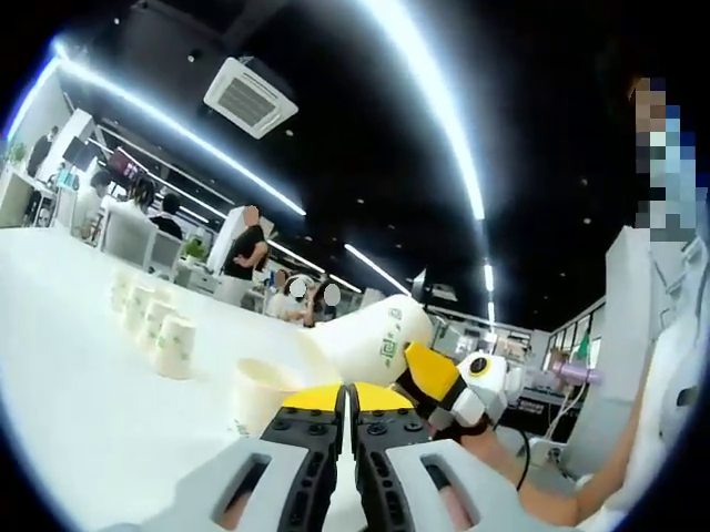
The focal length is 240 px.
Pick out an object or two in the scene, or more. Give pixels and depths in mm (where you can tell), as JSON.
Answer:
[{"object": "open cup", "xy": [263, 394], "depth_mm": 167}, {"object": "white table", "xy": [78, 421]}]

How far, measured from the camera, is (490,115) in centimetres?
132.4

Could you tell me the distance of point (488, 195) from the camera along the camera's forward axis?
2.237 m

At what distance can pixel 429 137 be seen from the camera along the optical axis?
6.210 feet

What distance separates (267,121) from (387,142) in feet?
4.256

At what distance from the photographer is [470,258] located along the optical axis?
12.174 ft

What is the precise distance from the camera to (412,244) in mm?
4085

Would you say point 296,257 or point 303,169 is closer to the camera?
point 303,169

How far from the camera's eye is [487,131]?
4.893 ft

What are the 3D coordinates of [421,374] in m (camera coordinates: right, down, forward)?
(0.044, 0.061, 0.135)

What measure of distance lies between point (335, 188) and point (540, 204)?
2.805 meters

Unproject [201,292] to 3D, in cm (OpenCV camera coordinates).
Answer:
(-172.1, 16.5, 228.9)

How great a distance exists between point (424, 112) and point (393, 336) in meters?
2.201

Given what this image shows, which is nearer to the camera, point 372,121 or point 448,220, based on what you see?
point 372,121

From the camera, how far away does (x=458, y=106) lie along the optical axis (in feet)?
4.609

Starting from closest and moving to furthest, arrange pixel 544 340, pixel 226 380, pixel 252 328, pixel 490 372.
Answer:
pixel 490 372 → pixel 226 380 → pixel 252 328 → pixel 544 340

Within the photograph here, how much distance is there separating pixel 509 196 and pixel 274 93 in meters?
2.629

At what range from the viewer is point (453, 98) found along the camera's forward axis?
134.7 centimetres
